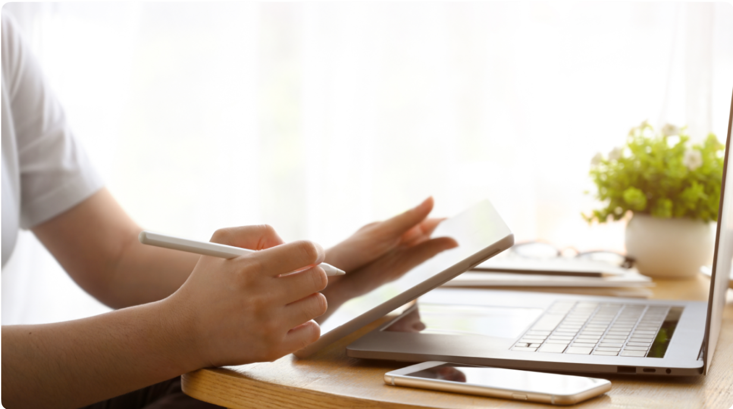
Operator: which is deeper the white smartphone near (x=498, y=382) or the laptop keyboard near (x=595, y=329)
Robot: laptop keyboard
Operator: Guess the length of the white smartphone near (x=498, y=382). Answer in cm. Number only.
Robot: 13.7
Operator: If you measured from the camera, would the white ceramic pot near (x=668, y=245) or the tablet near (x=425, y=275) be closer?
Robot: tablet
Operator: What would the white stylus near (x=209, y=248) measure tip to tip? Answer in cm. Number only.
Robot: 13.0
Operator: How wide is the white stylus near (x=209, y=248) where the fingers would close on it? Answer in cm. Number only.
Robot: 0.8
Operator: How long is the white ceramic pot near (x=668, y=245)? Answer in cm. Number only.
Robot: 10.3
